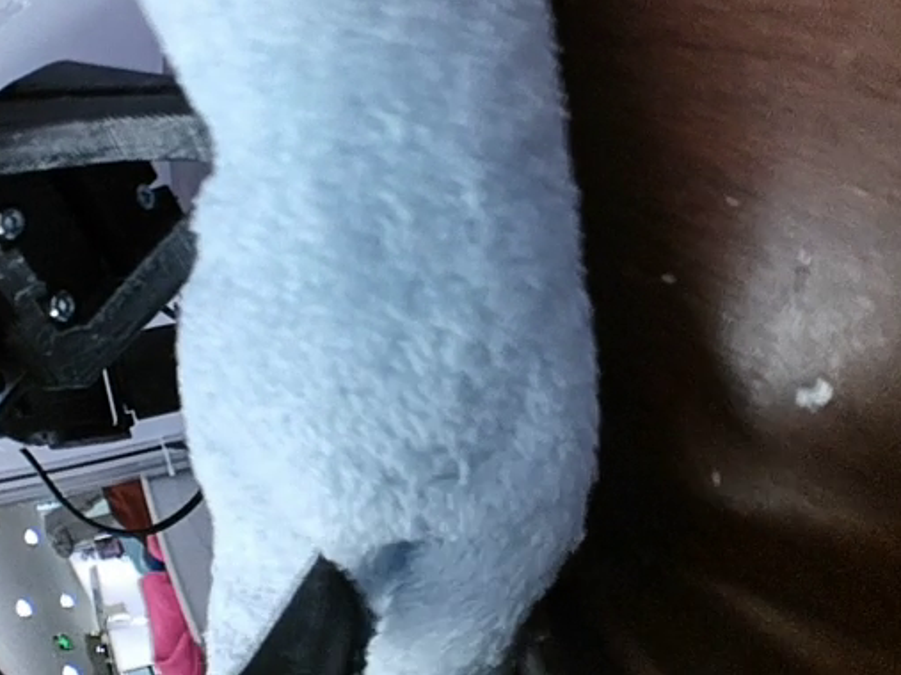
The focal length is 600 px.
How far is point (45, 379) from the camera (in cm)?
11.7
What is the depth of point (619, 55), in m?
0.070
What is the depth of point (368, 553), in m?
0.064
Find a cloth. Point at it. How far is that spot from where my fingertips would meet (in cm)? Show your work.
Where the fingertips would meet: pixel (429, 571), depth ≈ 9.2 cm
Cloth: pixel (388, 354), depth ≈ 5.8 cm
Ahead = object depth − fingertip depth = 5.8 − 9.2 = -3.4 cm
Right of the fingertips ≈ -0.5 cm
Down from the fingertips ≈ -4.4 cm
Total distance = √(ahead² + right² + down²) = √((-3.4)² + (-0.5)² + (-4.4)²) = 5.6 cm
